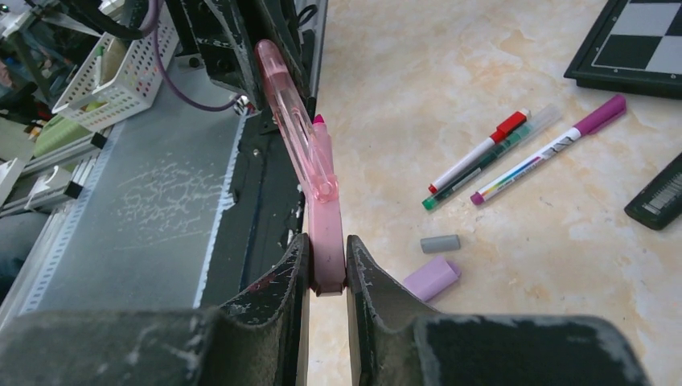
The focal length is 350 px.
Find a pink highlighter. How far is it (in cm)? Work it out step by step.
Location: (306, 137)
Edges: (285, 63), (340, 293)
Size in pixels = √((340 - 285)² + (293 - 63)²) = 236 px
Physical size ≈ 10.0 cm
Depth = focal length · physical size / size in pixels = 350 · 10.0 / 236 = 14.8 cm
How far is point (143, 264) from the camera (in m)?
0.463
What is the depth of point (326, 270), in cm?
13.0
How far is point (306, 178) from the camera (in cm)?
13.7
